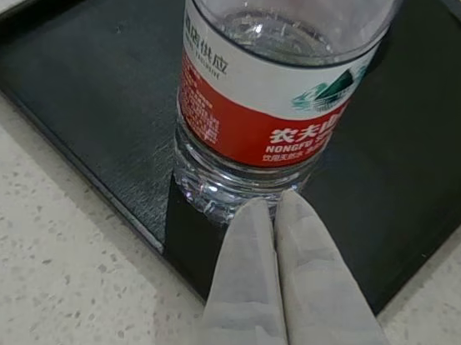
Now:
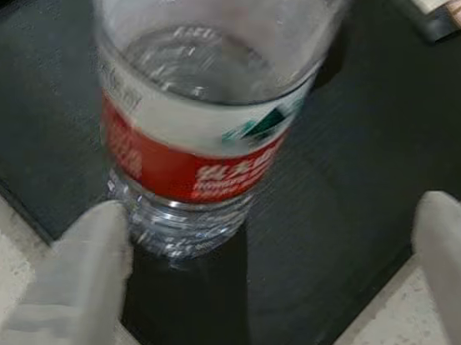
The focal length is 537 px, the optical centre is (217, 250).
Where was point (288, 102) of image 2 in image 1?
[356, 66]
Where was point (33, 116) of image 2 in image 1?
[104, 102]
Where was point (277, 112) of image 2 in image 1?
[347, 74]
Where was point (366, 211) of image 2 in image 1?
[413, 188]
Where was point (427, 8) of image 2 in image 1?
out of view
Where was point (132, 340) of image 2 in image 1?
[198, 303]
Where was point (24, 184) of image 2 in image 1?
[97, 162]
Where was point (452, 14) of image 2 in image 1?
out of view
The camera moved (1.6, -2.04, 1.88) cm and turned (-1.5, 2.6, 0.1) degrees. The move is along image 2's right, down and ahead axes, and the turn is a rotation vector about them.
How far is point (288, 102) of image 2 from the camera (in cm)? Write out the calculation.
In image 1: (356, 66)
Lens distortion: small
Corrected for the turn = (356, 66) rotated by (1.5, -2.6, -0.1) degrees = (331, 52)
Parallax in y = 52 - 102 = -50 px
Pixels from centre = 52 - 250 = -198 px
Depth = (focal length * move down - pixels from centre * move ahead) / parallax = (537 * (-2.04) - (-198) * 1.88) / (-50) = (-1095.48 - (-372.24)) / (-50) = -723.24 / (-50) = 14.5 cm
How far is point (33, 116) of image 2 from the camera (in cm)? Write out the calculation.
In image 1: (104, 102)
Lens distortion: small
Corrected for the turn = (104, 102) rotated by (1.5, -2.6, -0.1) degrees = (77, 85)
Parallax in x = 77 - 33 = 44 px
Pixels from centre = 77 - 217 = -140 px
Depth = (focal length * move right - pixels from centre * move ahead) / parallax = (537 * 1.6 - (-140) * 1.88) / 44 = (859.2 - (-263.2)) / 44 = 1122.4 / 44 = 25.5 cm
